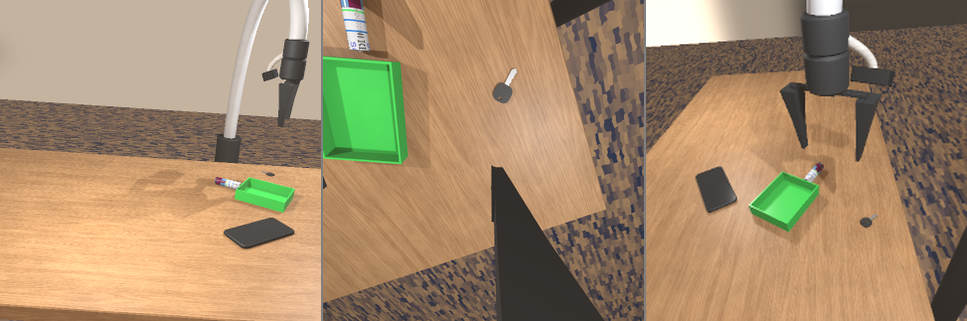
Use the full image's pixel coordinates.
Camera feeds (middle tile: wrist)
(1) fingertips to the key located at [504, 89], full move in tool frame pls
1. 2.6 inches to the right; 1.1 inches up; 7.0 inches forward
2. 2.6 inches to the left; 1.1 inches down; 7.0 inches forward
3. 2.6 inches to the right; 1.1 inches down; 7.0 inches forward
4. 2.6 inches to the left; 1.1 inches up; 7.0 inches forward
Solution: 1
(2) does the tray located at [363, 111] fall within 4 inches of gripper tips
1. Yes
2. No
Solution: 2
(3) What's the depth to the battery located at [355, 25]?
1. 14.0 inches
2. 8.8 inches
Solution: 2
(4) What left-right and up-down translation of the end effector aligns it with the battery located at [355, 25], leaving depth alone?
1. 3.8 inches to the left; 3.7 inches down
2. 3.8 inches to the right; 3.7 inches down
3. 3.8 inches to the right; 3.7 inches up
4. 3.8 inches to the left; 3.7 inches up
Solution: 4
